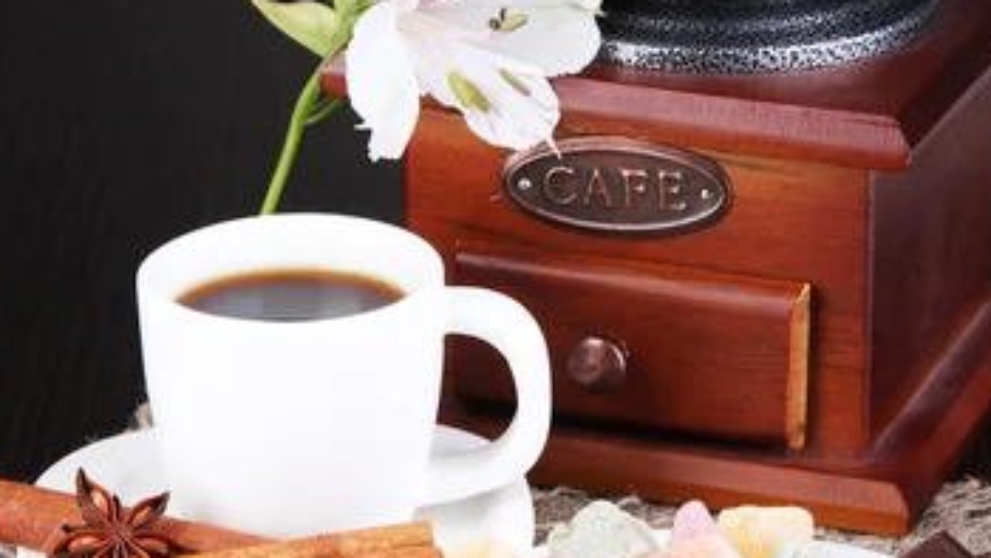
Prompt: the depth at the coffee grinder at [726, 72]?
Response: Approximately 39.9in

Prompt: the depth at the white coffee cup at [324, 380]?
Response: Approximately 36.9in

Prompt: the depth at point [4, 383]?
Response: Approximately 42.7in

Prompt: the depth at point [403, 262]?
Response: Approximately 38.3in

